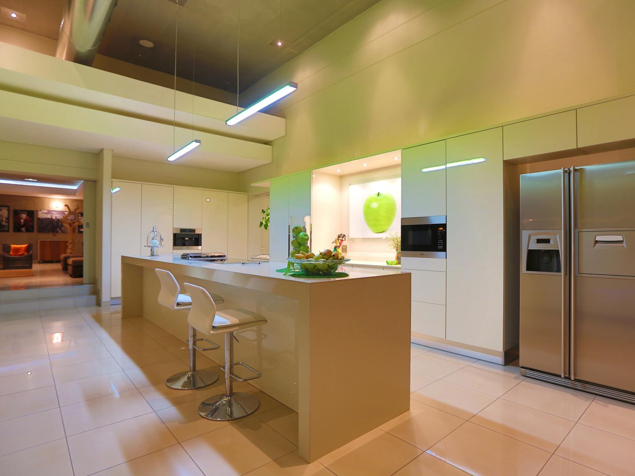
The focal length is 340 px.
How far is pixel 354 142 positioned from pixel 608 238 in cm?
357

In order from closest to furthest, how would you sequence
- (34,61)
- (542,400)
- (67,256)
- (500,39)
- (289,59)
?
1. (542,400)
2. (500,39)
3. (34,61)
4. (289,59)
5. (67,256)

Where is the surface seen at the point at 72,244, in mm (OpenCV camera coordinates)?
(-8940, 225, 12797)

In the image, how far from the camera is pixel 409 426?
6.90 ft

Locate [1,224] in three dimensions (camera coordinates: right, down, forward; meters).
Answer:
(-10.91, -0.48, 12.20)

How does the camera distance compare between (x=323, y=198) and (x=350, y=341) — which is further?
(x=323, y=198)

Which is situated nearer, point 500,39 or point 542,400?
point 542,400

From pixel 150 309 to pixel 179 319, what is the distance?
130 cm

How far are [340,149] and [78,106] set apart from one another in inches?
154

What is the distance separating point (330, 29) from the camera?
216 inches

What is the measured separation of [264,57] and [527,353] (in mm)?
6293

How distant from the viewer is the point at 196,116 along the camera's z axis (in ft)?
19.2

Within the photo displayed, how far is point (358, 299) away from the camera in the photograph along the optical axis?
6.63 ft

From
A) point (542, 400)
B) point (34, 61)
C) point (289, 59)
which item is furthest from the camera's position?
point (289, 59)

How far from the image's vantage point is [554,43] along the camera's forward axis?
312 cm

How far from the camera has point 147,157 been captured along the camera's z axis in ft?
22.2

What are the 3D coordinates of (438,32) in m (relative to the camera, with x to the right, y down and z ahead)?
(1.48, -2.52, 4.06)

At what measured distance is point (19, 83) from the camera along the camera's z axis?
453 centimetres

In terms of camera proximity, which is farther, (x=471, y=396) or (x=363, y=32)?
(x=363, y=32)

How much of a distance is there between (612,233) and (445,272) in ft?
4.72

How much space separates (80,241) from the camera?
1259 cm

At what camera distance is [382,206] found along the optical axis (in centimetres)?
490

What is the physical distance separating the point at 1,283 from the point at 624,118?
10.5 meters
